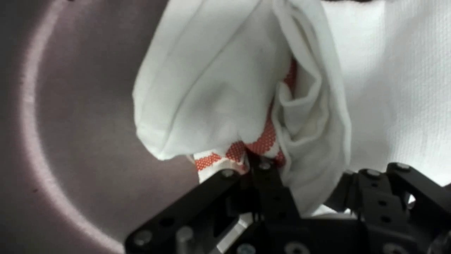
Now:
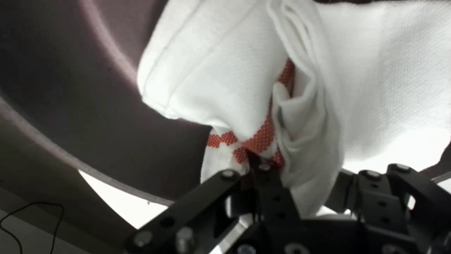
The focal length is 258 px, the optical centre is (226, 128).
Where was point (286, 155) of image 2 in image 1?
moved
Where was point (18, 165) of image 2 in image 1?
out of view
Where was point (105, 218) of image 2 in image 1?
out of view
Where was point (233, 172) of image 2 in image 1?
on the gripper
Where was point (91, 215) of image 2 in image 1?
out of view
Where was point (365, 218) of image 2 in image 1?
on the gripper
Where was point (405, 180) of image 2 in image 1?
on the gripper
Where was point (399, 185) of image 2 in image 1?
on the gripper
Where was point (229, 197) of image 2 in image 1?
on the gripper
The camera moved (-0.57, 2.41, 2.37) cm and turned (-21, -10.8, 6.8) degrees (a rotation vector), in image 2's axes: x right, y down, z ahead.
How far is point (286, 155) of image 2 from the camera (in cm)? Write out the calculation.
Match in image 1: it moved, so can't triangulate
Depth ~ 13.2 cm
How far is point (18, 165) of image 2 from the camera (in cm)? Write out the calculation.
Match in image 1: out of view, so can't triangulate
Depth ~ 146.4 cm
